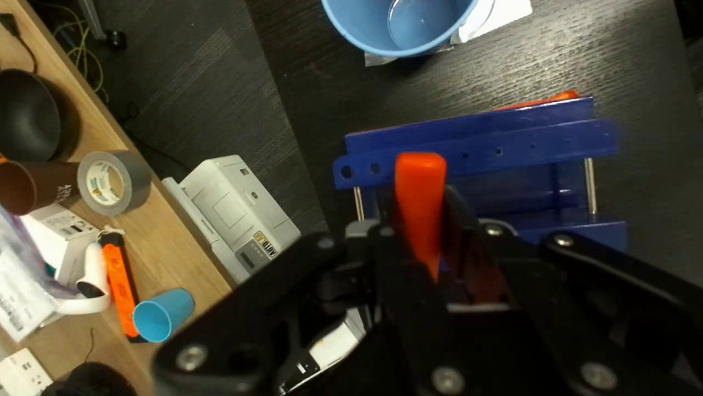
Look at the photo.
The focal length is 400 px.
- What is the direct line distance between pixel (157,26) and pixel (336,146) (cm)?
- 155.5 cm
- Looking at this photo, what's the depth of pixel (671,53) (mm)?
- 329 mm
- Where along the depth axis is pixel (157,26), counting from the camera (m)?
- 1.614 m
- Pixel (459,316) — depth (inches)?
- 3.6 in
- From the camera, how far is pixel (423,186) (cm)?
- 15.2 cm
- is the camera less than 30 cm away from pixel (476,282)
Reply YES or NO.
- YES
